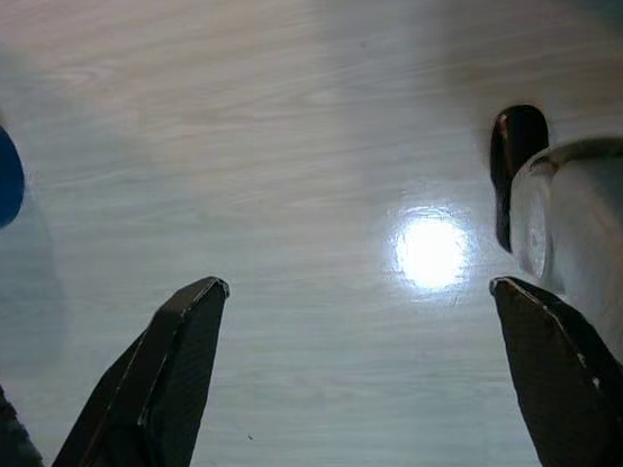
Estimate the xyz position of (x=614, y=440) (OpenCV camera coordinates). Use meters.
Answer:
(0.044, 0.030, 0.066)

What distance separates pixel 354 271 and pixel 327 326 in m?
0.098

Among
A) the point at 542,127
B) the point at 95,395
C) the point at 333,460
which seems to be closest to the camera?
the point at 95,395

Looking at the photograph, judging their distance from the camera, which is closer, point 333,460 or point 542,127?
point 542,127

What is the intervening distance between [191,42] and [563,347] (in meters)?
0.618

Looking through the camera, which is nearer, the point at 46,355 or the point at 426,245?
the point at 426,245

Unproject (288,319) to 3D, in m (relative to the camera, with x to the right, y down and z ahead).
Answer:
(-0.034, 0.127, 0.688)

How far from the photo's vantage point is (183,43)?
0.600m

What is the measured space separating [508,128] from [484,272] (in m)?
0.188

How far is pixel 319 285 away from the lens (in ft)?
2.164

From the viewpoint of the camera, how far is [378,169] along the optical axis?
59.5cm

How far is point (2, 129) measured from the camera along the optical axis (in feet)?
2.280

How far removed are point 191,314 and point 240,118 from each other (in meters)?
0.555

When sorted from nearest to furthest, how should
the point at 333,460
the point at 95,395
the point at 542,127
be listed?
1. the point at 95,395
2. the point at 542,127
3. the point at 333,460

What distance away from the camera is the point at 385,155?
58.8 cm

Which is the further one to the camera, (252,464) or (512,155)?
(252,464)

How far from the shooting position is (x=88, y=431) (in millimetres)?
68

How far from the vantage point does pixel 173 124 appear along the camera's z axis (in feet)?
2.094

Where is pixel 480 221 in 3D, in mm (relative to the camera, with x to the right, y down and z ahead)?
(218, -16, 582)

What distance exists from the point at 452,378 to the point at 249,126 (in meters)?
0.453

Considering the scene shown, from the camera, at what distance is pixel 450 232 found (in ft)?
1.955

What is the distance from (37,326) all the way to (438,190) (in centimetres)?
75.5

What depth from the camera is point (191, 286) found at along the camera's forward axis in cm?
10.3
